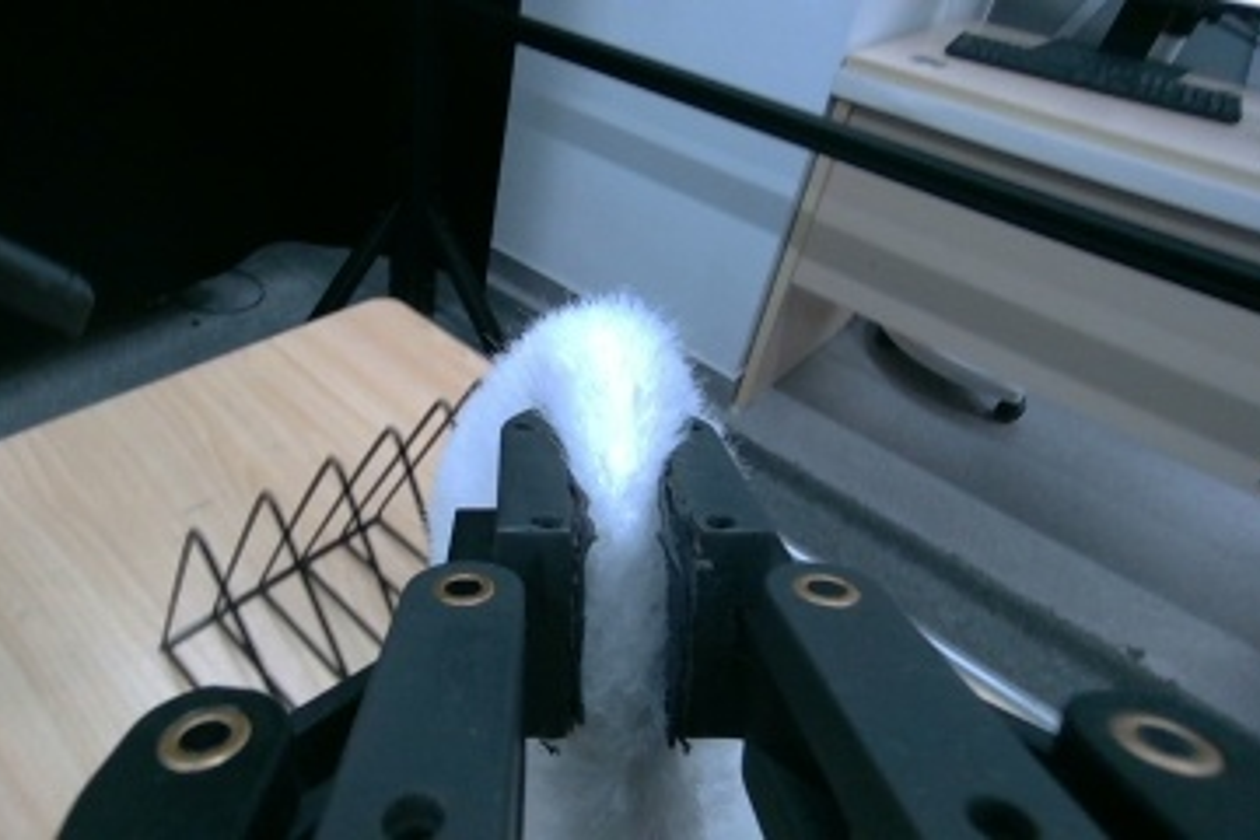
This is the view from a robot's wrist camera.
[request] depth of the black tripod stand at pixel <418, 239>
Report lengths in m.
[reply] 1.675 m
